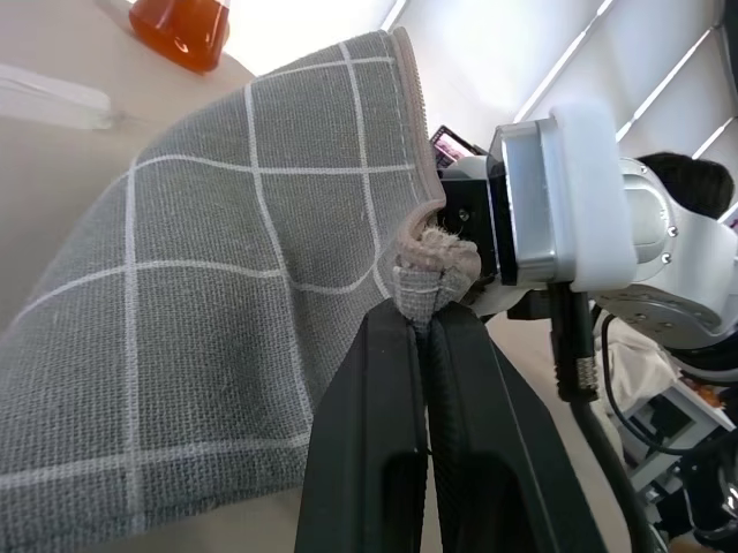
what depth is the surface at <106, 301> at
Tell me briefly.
Roughly 9.2 cm.

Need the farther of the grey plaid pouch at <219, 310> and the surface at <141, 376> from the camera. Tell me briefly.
Probably the grey plaid pouch at <219, 310>.

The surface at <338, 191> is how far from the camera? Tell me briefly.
Close to 13.4 cm.

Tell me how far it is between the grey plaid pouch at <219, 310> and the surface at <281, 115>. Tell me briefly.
Best guess: 7.2 cm.

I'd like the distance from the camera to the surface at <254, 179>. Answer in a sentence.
The camera is 13.4 cm from the surface at <254, 179>.

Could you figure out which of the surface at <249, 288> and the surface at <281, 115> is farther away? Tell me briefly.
Looks like the surface at <281, 115>.

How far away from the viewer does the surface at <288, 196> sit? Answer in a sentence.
It's 13.3 cm away.

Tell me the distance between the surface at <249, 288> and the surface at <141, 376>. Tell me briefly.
Close to 3.7 cm.

